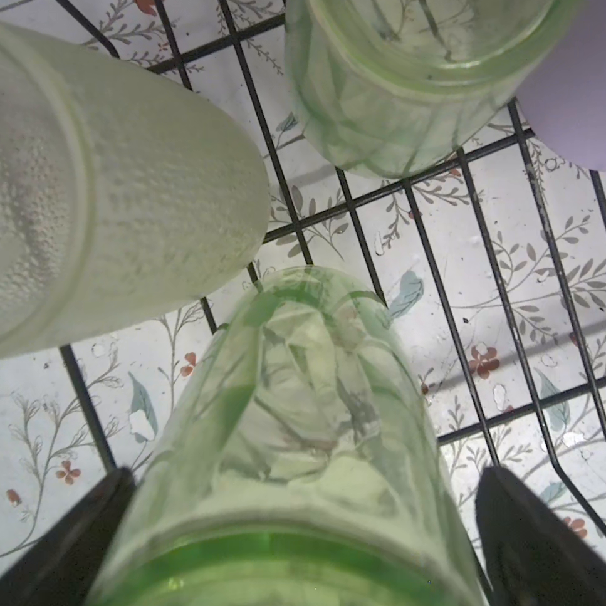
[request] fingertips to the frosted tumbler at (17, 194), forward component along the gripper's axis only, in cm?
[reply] 0.6 cm.
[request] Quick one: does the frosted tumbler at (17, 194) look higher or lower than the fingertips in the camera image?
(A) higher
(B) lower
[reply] (A) higher
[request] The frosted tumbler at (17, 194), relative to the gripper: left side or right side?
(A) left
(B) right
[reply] (A) left
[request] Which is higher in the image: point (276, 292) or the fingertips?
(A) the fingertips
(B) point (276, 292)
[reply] (B) point (276, 292)
